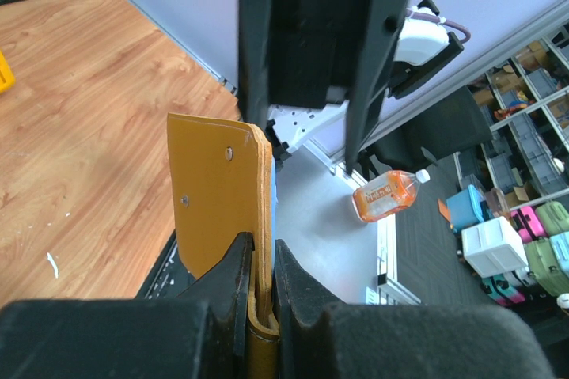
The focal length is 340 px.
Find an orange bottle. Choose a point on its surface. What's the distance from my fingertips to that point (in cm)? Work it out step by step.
Where the fingertips would meet: pixel (260, 236), depth ≈ 14.9 cm
Orange bottle: pixel (388, 194), depth ≈ 86.4 cm
Ahead = object depth - fingertip depth = 86.4 - 14.9 = 71.5 cm
Right of the fingertips ≈ 31.9 cm
Down from the fingertips ≈ -1.6 cm
Straight-line distance = √(ahead² + right² + down²) = √(71.5² + 31.9² + (-1.6)²) = 78.3 cm
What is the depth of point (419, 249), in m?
3.02
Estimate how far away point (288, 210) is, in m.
0.76
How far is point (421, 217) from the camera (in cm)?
335.6
